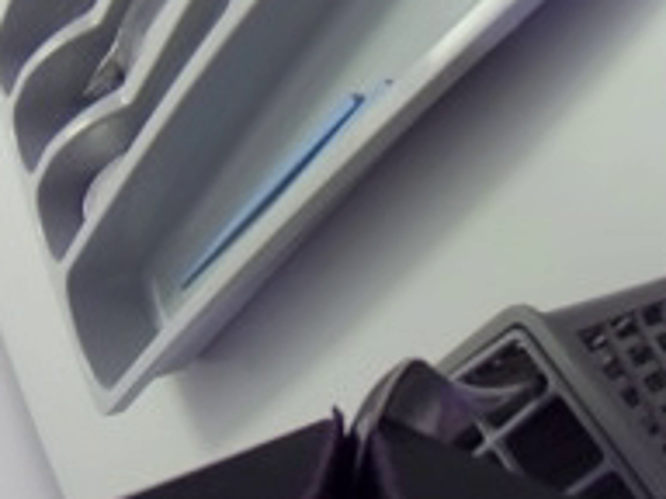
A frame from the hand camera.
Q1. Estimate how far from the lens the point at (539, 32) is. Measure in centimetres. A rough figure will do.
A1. Depth: 26 centimetres.

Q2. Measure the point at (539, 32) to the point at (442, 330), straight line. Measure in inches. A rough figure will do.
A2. About 5 inches.

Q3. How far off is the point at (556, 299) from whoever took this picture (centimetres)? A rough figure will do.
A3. I'd say 27 centimetres.

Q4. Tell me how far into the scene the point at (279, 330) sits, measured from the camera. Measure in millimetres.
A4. The point at (279, 330) sits about 390 millimetres away.

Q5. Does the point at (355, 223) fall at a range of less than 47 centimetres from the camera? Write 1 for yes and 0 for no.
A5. 1

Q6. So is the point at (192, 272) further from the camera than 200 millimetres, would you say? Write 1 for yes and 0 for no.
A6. 1

